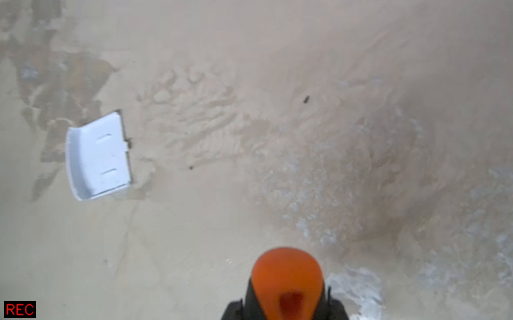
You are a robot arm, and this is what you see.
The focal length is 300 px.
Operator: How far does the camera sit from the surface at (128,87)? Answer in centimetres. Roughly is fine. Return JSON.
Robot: {"result_cm": 21}
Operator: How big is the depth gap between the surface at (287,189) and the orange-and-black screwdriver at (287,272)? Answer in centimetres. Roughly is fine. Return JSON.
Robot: {"result_cm": 8}
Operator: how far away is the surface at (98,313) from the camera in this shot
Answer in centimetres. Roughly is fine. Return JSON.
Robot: {"result_cm": 21}
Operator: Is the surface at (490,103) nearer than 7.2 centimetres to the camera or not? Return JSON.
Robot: {"result": false}
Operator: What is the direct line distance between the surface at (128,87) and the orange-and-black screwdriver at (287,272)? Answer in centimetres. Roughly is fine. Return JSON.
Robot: {"result_cm": 18}
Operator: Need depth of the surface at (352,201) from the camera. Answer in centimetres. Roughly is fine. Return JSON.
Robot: {"result_cm": 15}
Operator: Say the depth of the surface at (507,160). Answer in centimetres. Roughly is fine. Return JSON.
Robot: {"result_cm": 12}
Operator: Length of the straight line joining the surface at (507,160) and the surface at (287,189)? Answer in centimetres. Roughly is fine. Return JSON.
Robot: {"result_cm": 10}
